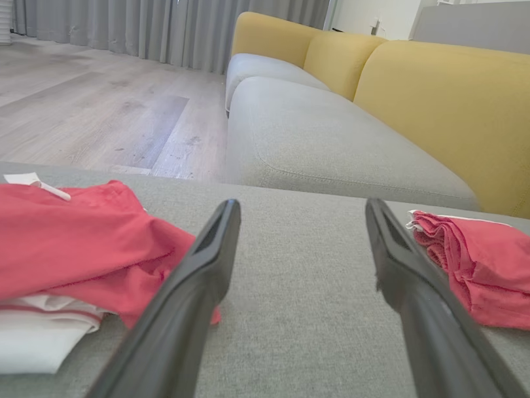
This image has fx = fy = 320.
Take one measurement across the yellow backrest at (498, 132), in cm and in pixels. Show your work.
Actual size: about 40.9 cm
Endpoints: (480, 205), (518, 53)
Size in the image = sqrt((518 - 480)^2 + (205 - 53)^2) = 157 px
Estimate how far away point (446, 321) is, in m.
0.063
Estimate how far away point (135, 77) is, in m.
2.406
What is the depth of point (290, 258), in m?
0.284
